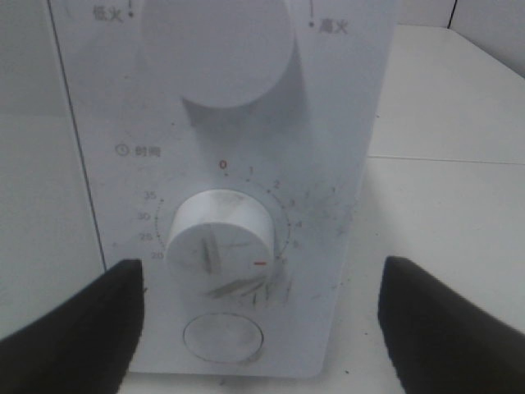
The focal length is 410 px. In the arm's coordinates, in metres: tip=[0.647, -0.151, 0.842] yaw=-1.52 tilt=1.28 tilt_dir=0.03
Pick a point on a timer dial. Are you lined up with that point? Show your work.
Timer dial: at (222, 237)
Going straight down, the gripper lands: below the image
Gap right in the image ≈ -0.013 m
Gap up in the image ≈ 0.018 m
Image right, in the arm's axes = (cos(yaw), sin(yaw)) = (cos(-1.52), sin(-1.52)) = (0.051, -0.999)
Image up, in the arm's axes = (-sin(yaw), cos(yaw)) = (0.999, 0.051)
Move = gap right * image right + gap up * image up = -0.013 * (0.051, -0.999) + 0.018 * (0.999, 0.051) = (0.017, 0.014) m
Target = tip + move = (0.647, -0.151) + (0.017, 0.014) = (0.664, -0.137) m
Distance to move = sqrt(0.017^2 + 0.014^2) = 0.022 m
Lined up (within 0.02 m)? 0.022 >= 0.02, so no
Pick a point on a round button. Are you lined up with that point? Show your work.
Round button: at (224, 339)
Going straight down, the gripper lands: below the image
Gap right in the image ≈ -0.012 m
Gap up in the image ≈ 0.029 m
Image right, in the arm's axes = (cos(yaw), sin(yaw)) = (cos(-1.52), sin(-1.52)) = (0.051, -0.999)
Image up, in the arm's axes = (-sin(yaw), cos(yaw)) = (0.999, 0.051)
Move = gap right * image right + gap up * image up = -0.012 * (0.051, -0.999) + 0.029 * (0.999, 0.051) = (0.028, 0.013) m
Target = tip + move = (0.647, -0.151) + (0.028, 0.013) = (0.675, -0.138) m
Distance to move = sqrt(0.028^2 + 0.013^2) = 0.031 m
Lined up (within 0.02 m)? 0.031 >= 0.02, so no
